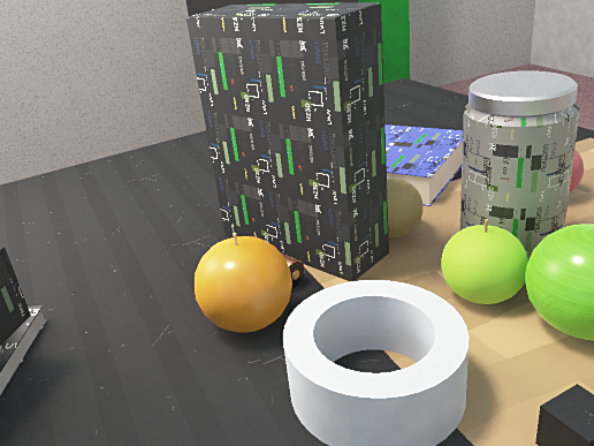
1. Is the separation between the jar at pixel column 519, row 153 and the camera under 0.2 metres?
no
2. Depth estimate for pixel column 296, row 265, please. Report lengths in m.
0.501
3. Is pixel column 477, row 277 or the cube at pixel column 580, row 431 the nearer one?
cube at pixel column 580, row 431
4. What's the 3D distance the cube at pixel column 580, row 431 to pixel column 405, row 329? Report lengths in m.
0.122
